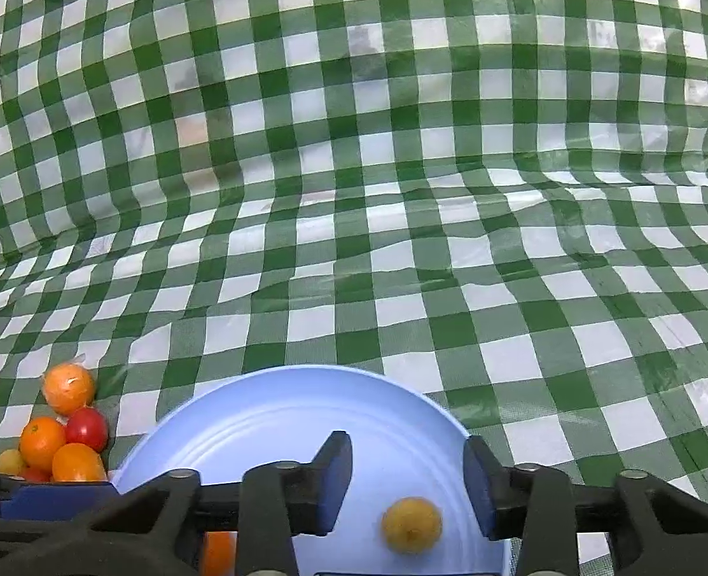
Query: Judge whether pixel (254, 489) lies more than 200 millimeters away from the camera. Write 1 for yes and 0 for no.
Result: 0
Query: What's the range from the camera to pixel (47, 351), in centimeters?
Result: 34.1 centimeters
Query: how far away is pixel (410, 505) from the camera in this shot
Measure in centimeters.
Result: 19.1 centimeters
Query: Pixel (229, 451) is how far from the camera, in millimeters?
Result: 247 millimeters
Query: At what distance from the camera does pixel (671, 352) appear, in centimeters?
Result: 25.3 centimeters
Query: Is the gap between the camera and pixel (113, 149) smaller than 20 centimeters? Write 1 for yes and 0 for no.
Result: 0
